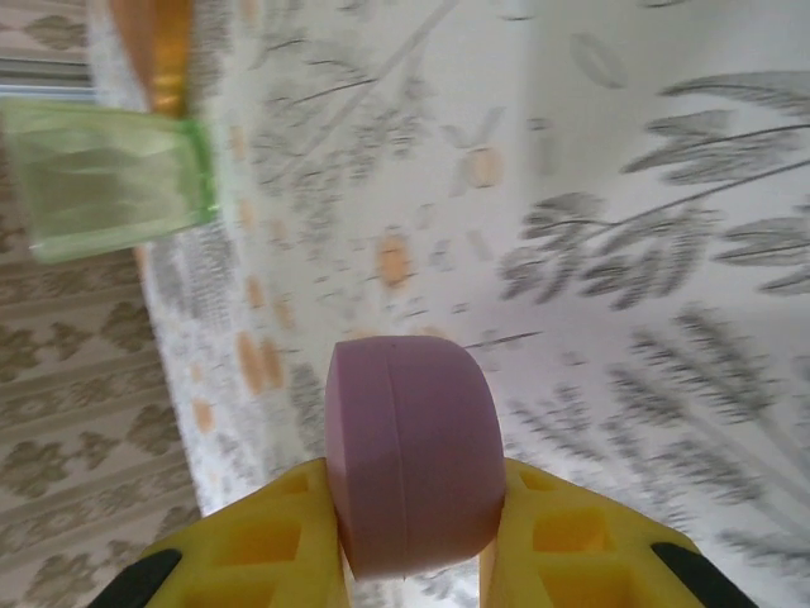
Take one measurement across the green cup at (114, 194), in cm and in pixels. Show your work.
True span ≈ 7.3 cm
Opposite edges: (99, 106), (124, 247)
Span in pixels = √((124 − 99)² + (247 − 106)²) = 143 px
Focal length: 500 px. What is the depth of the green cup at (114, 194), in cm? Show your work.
Distance from the camera = focal length × true span ÷ span in pixels = 500 × 7.3 ÷ 143 = 25.5 cm
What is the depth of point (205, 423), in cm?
46.5
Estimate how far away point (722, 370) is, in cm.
8.3
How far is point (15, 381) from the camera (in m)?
0.584
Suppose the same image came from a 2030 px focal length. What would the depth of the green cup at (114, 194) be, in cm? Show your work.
Distance from the camera = focal length × true span ÷ span in pixels = 2030 × 7.3 ÷ 143 = 103.6 cm
